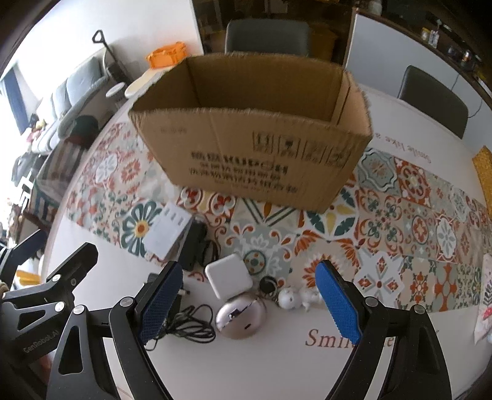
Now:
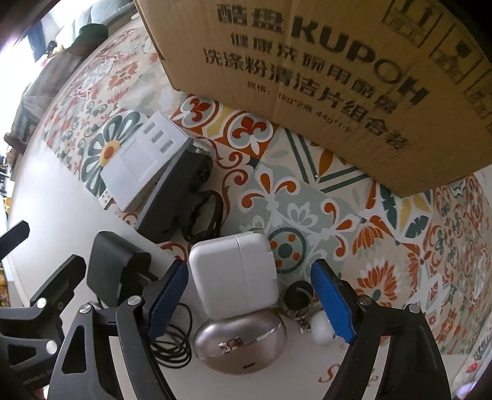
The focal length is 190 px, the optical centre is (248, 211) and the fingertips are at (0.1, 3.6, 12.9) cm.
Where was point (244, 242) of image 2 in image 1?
[228, 258]
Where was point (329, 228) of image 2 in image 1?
[276, 244]
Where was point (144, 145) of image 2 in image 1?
[167, 222]
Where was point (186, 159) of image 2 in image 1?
[193, 227]
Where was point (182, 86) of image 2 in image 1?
[178, 183]
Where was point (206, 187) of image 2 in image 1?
[206, 238]
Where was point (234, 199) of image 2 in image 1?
[222, 242]
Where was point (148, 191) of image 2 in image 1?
[175, 247]
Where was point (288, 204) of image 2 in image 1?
[250, 238]
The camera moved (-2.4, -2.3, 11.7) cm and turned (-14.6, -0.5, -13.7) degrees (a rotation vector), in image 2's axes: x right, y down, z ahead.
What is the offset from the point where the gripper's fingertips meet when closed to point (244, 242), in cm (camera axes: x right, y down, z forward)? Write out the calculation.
In image 1: (228, 258)
Lens distortion: too large to triangulate
Estimated depth: about 9.6 cm
Right of the camera = (x - centre x) * depth / focal length = (244 - 248) * 9.6 / 190 = -0.2 cm
Down from the camera = (y - centre y) * depth / focal length = (242 - 211) * 9.6 / 190 = 1.6 cm
From the fingertips = (right, down, depth) - fingertips = (-0.2, 1.6, 9.6) - (0.1, 3.6, 12.9) = (-0.3, -2.0, -3.3) cm
Between the fingers? no
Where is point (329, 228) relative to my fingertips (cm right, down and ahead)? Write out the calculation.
In image 1: (276, 244)
Lens distortion: small
Corrected for the turn = (276, 244) rotated by (14.6, 0.5, 13.7) degrees = (274, 201)
Parallax in x = 274 - 329 = -55 px
Pixels from centre = 274 - 248 = 26 px
Depth = (focal length * move right - pixels from centre * move ahead) / parallax = (190 * (-2.4) - 26 * 11.7) / (-55) = (-456 - 304.2) / (-55) = -760.2 / (-55) = 13.8 cm
Right of the camera: about 6.2 cm
Down from the camera: about 1.3 cm
From the fingertips = (right, down, depth) - fingertips = (6.2, 1.3, 13.8) - (0.1, 3.6, 12.9) = (6.1, -2.3, 0.9) cm
Between the fingers? no
